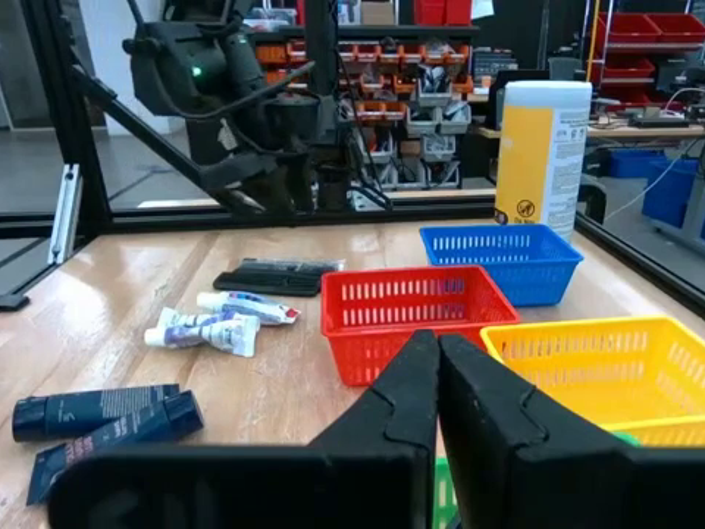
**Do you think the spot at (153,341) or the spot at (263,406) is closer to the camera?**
the spot at (263,406)

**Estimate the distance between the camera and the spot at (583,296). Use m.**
approximately 0.518 m

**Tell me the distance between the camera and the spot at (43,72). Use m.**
approximately 0.669 m

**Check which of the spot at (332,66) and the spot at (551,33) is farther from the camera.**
the spot at (551,33)

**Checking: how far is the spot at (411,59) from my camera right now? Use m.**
approximately 2.207 m

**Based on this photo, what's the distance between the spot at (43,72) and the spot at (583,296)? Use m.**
approximately 0.760 m

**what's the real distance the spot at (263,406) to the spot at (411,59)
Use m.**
approximately 2.151 m

